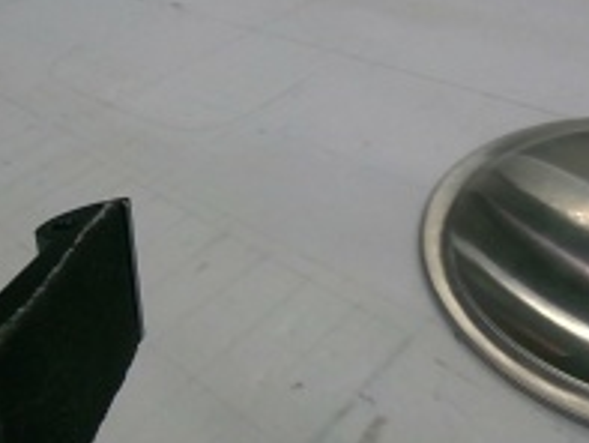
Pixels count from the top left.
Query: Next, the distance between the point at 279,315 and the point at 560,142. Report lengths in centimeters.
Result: about 12.9 cm
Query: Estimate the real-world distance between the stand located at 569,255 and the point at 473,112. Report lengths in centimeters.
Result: about 9.9 cm
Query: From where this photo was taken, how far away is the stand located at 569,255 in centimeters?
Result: about 19.2 cm
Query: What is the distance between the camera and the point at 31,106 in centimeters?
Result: about 32.7 cm
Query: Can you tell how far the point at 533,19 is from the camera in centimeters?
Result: about 33.8 cm
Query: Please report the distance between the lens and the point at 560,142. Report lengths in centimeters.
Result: about 24.2 cm
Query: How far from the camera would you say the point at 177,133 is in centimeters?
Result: about 28.8 cm
